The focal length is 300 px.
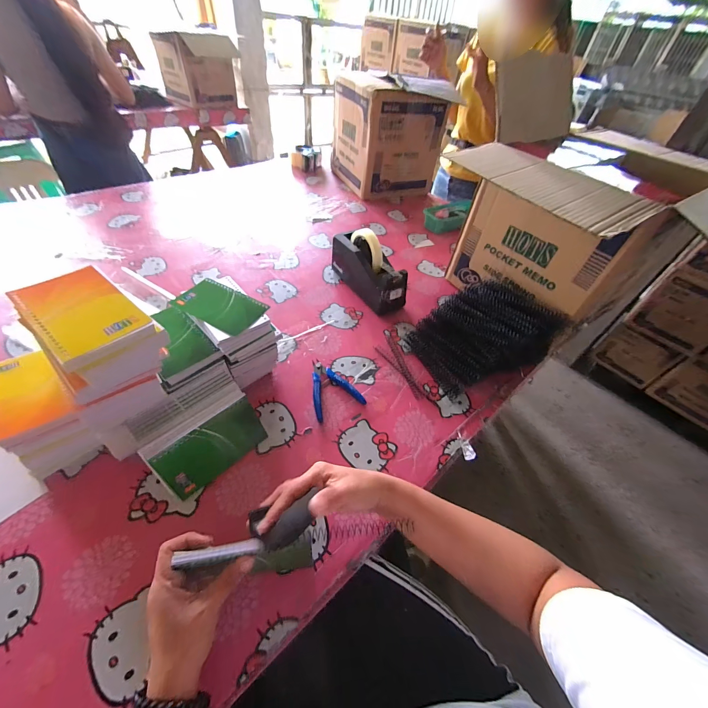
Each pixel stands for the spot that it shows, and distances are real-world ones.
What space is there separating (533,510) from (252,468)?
4.856 ft

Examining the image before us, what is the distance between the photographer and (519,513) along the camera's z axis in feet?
4.711

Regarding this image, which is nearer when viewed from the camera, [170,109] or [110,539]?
[110,539]

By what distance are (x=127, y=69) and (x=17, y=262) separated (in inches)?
78.13

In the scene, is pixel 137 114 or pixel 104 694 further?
pixel 137 114

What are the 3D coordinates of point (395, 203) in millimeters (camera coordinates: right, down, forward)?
(149, -534, 1080)

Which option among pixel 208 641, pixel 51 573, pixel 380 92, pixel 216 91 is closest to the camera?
pixel 208 641

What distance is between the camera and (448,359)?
56.8 centimetres

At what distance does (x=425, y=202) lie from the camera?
3.719 feet

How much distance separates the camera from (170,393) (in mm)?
404

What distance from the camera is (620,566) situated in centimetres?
127.6

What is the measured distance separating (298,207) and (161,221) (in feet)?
1.330

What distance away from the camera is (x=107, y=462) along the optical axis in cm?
41.1

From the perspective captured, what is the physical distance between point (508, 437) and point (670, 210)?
1.236 metres

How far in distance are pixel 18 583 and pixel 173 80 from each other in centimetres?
212.8

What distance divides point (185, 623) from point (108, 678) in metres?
0.116

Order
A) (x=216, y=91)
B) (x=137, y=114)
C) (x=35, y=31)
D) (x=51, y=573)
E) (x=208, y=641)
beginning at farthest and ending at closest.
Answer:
(x=216, y=91), (x=137, y=114), (x=35, y=31), (x=51, y=573), (x=208, y=641)

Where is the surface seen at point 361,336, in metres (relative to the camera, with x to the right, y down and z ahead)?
(0.014, -0.036, 0.617)

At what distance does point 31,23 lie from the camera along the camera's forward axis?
105.7cm

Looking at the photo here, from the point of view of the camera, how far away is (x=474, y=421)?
51.1 cm

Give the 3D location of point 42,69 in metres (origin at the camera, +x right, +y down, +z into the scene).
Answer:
(-1.162, -1.062, 1.137)

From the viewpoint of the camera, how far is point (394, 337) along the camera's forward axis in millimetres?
619

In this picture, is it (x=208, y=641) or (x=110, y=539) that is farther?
(x=110, y=539)
